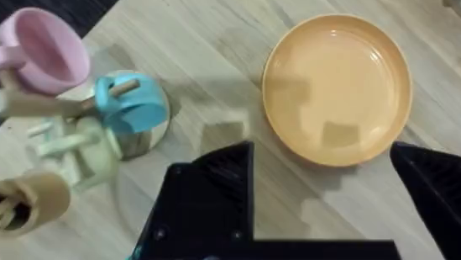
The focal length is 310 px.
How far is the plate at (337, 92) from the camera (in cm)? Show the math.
Actual size ≈ 17.6 cm
Edges: (284, 143), (389, 38)
Size in the image = √((389 − 284)² + (143 − 38)²) = 148 px
Distance from the camera = focal length × actual size / size in the image = 310 × 17.6 / 148 = 36.9 cm
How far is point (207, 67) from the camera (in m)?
0.37
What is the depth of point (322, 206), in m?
0.38
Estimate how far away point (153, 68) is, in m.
0.37
